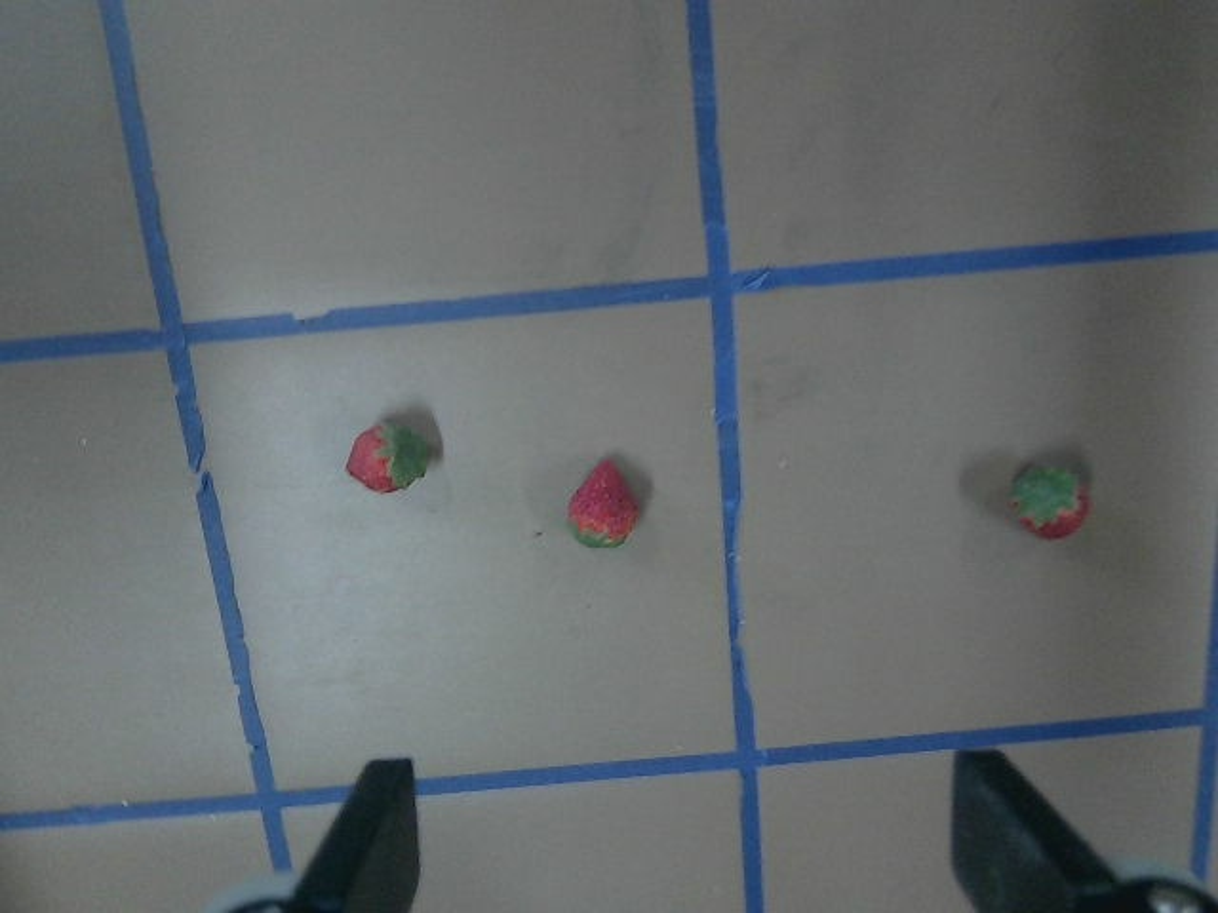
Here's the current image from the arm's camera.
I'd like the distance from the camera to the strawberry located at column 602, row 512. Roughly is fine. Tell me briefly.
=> Looks like 15 inches.
